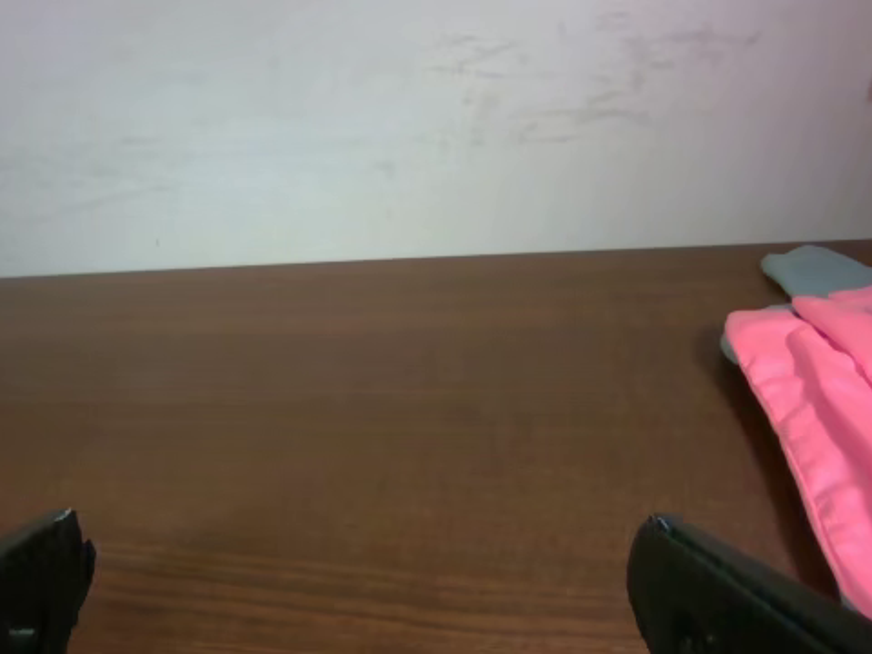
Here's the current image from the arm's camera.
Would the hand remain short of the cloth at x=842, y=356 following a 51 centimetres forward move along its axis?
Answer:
No.
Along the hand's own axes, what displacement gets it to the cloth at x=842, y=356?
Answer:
Right by 0.280 metres, down by 0.087 metres, forward by 0.232 metres.
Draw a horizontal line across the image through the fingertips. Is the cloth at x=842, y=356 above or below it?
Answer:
Above.
